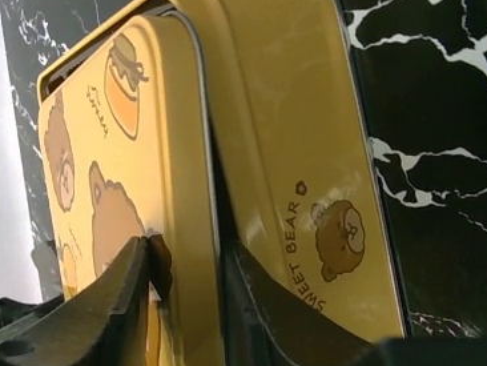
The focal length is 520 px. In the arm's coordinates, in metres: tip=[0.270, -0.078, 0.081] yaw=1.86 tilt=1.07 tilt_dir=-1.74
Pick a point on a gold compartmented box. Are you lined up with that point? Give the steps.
Gold compartmented box: pixel (242, 57)
Going straight down, the gripper lands at: (364, 188)
Offset right in the picture: about -0.011 m
Offset up in the picture: about 0.049 m
Picture right, in the arm's axes = (cos(yaw), sin(yaw)) = (cos(1.86), sin(1.86)) = (-0.285, 0.958)
Picture up, in the arm's axes = (-sin(yaw), cos(yaw)) = (-0.958, -0.285)
Move = offset right * picture right + offset up * picture up = -0.011 * (-0.285, 0.958) + 0.049 * (-0.958, -0.285) = (-0.044, -0.025) m
Target = tip + move = (0.270, -0.078) + (-0.044, -0.025) = (0.226, -0.103) m
Distance to move = sqrt((-0.044)^2 + (-0.025)^2) = 0.051 m
Lined up (within 0.02 m)? 0.051 >= 0.02, so no
